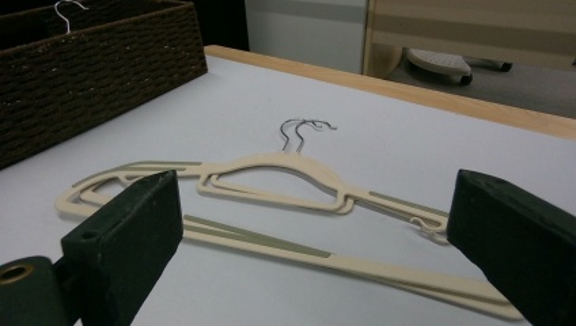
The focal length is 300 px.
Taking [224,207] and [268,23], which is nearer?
[224,207]

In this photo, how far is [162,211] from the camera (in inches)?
3.22

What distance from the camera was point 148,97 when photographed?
1.566 ft

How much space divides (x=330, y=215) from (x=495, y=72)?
2.056 meters

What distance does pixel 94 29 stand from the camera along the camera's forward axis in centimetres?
38.7

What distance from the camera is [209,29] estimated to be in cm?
124.4

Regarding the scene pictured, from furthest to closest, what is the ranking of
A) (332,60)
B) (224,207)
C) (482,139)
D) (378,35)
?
(332,60) → (378,35) → (482,139) → (224,207)

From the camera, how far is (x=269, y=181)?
0.318m

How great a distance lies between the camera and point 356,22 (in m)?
1.429

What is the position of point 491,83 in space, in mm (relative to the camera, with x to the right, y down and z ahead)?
(1188, -462, 1710)

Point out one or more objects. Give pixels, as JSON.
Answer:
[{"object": "hangers", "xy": [272, 178]}]

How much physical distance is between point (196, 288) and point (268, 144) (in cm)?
19.2

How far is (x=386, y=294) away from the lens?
0.216 metres

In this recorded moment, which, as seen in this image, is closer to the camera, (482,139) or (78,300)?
(78,300)

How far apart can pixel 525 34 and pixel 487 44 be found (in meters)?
0.122

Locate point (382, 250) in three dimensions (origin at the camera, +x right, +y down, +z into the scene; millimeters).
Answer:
(79, 73, 244)

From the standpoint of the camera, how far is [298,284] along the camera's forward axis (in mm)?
226

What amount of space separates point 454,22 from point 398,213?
1303 millimetres
